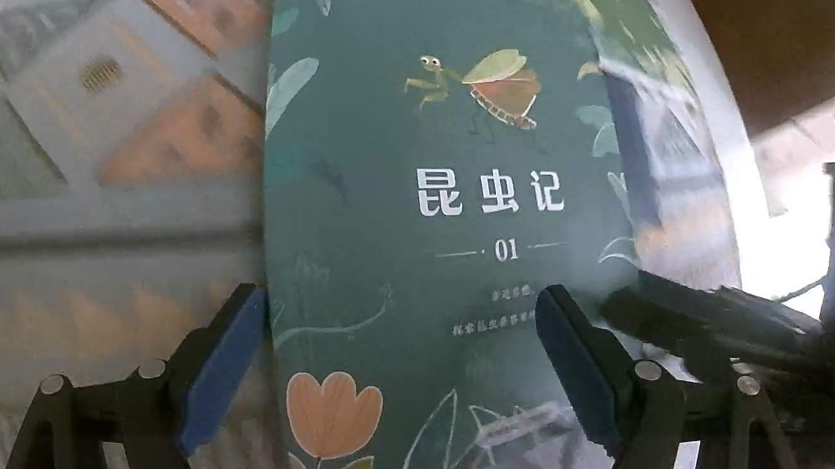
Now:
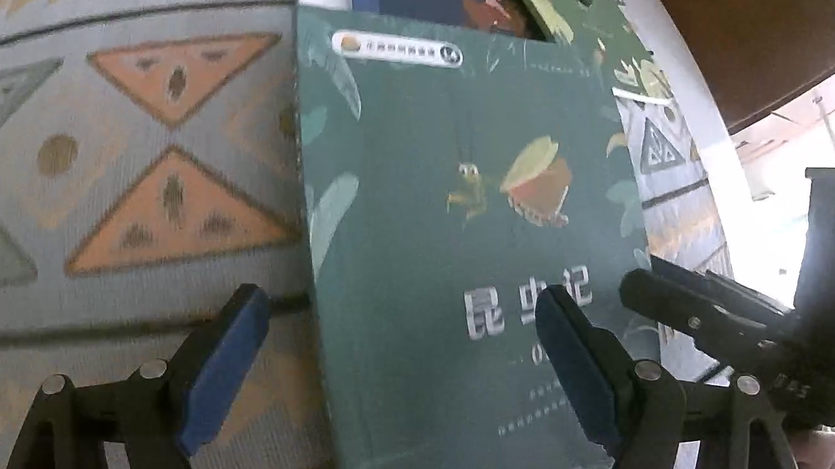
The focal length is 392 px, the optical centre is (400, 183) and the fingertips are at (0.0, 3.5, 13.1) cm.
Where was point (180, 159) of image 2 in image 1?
[218, 85]
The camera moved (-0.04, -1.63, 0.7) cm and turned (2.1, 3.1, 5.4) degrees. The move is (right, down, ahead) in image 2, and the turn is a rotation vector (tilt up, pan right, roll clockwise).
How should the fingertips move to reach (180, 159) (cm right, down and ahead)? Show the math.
Same point in image 1: (218, 85)
Lens distortion: too large to triangulate
Depth by eye ≈ 12.3 cm
Right of the camera ≈ -7.8 cm
Down from the camera ≈ -0.8 cm
From the fingertips = (right, down, depth) - fingertips = (-7.8, -0.8, 12.3) - (0.0, 3.5, 13.1) = (-7.8, -4.3, -0.8) cm
If I closed now, would that point be between the fingertips? no
